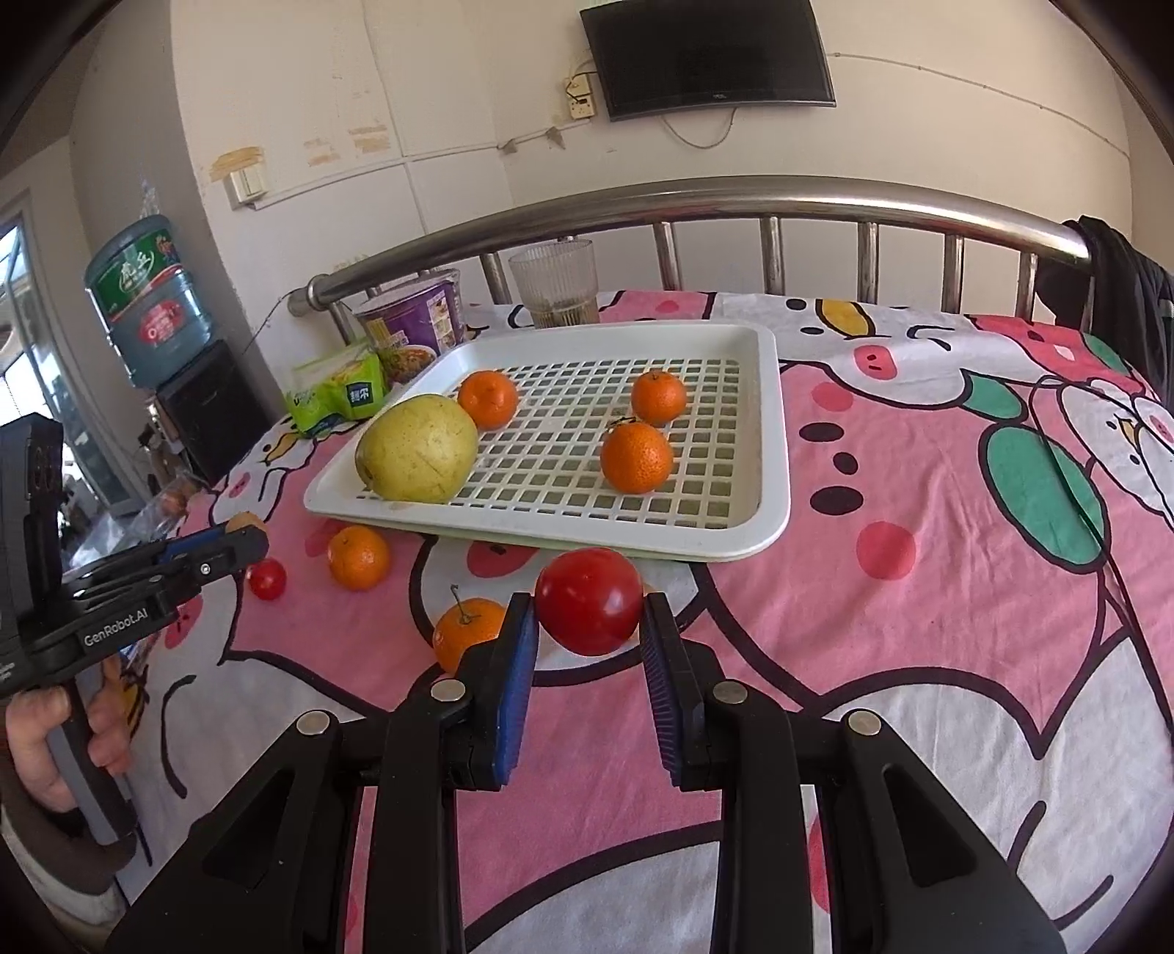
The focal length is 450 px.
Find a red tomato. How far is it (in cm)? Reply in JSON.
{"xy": [588, 597], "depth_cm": 11.1}
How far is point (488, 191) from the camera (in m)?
1.385
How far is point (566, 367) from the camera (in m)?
0.397
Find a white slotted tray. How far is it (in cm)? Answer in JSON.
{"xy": [536, 488], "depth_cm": 27.3}
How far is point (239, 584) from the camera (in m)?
0.278
